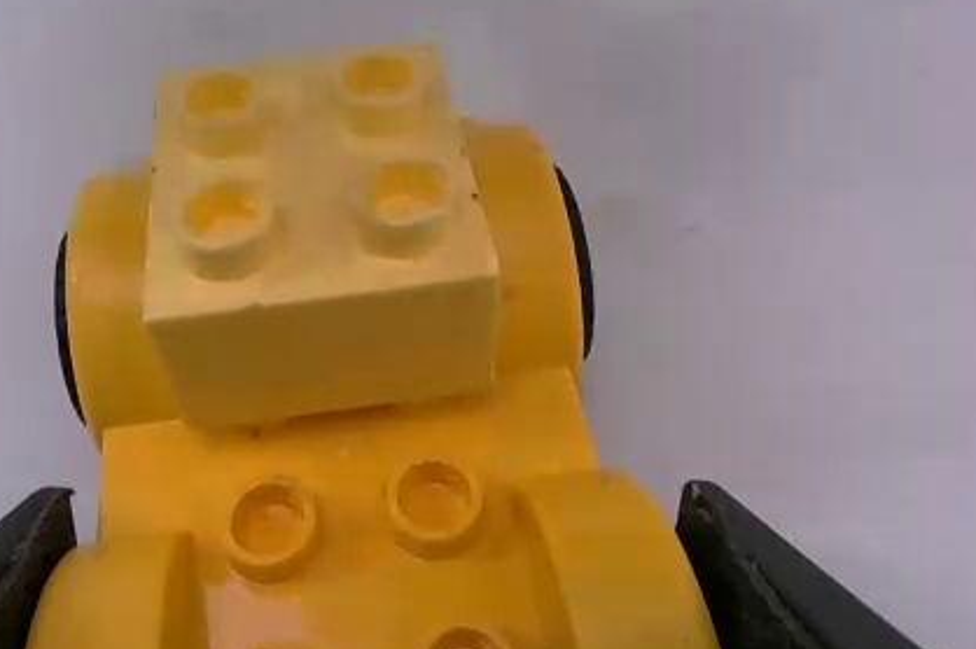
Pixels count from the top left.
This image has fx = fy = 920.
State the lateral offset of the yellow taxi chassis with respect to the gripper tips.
0.2 in left.
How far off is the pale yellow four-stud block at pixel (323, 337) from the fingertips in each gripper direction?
0.2 in left, 1.0 in up, 0.0 in forward.
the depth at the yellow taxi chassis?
~3.7 in.
